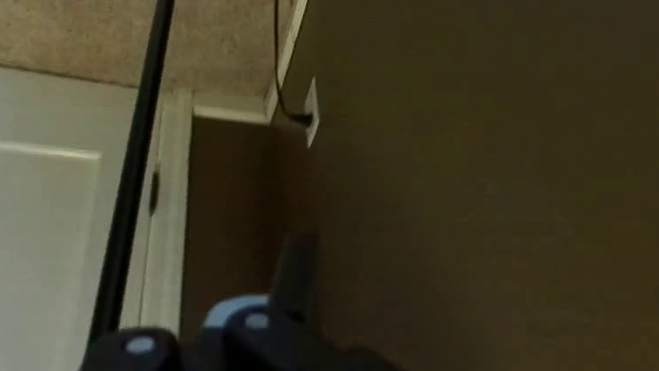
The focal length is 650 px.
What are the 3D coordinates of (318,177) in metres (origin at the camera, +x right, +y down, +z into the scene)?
(-0.017, -0.014, 1.105)

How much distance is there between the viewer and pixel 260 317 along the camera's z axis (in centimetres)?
11.7

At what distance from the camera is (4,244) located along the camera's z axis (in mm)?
1143

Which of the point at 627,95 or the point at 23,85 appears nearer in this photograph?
the point at 627,95

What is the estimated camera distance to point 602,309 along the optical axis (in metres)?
0.420

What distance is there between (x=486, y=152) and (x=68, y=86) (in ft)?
3.580

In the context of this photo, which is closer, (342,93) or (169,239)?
(342,93)

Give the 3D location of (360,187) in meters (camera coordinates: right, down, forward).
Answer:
(0.044, 0.003, 0.901)

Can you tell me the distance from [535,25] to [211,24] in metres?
0.945

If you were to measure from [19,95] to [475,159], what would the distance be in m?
1.083

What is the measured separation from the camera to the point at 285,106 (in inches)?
54.66

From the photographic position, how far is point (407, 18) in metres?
0.789

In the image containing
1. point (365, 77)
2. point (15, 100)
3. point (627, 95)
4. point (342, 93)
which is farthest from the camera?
point (15, 100)

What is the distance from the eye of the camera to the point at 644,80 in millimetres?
394

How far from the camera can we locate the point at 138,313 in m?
1.124

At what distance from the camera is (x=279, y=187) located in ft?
4.473

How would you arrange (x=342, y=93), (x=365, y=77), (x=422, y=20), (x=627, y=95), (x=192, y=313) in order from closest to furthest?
1. (x=627, y=95)
2. (x=422, y=20)
3. (x=365, y=77)
4. (x=342, y=93)
5. (x=192, y=313)

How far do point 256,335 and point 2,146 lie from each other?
1.307 meters

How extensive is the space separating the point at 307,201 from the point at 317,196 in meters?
0.064

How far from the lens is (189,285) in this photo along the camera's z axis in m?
1.185

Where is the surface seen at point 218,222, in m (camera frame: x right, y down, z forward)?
(-0.213, 0.071, 1.283)

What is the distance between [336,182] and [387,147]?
21.0 cm

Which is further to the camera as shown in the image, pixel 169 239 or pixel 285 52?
pixel 285 52
